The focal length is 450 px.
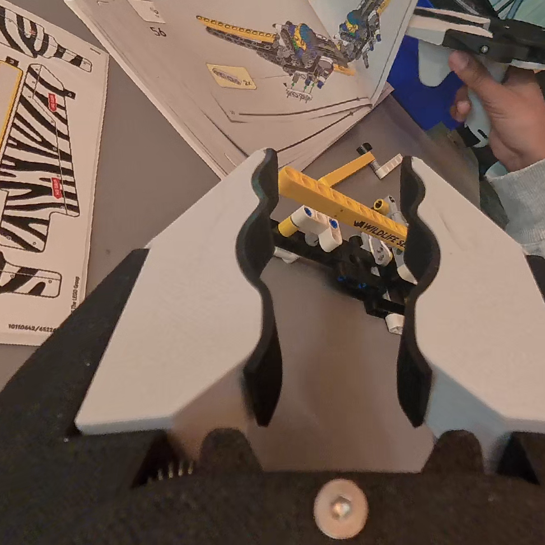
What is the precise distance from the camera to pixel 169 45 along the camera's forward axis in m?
0.249

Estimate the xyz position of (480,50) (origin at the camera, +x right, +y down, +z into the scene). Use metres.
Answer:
(0.176, -0.187, 0.332)

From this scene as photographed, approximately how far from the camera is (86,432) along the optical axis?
7.1 centimetres

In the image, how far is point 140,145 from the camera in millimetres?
201

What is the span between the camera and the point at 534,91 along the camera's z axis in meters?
0.360

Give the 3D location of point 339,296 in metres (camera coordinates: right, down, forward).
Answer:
(0.038, 0.011, 0.241)

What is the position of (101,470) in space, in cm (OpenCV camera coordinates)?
(-2.0, 2.4, 6.6)

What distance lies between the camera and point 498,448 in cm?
6.5

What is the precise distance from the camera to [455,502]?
53mm

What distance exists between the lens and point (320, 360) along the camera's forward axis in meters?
0.208

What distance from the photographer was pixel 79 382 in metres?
0.077

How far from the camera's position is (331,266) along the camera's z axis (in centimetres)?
23.3
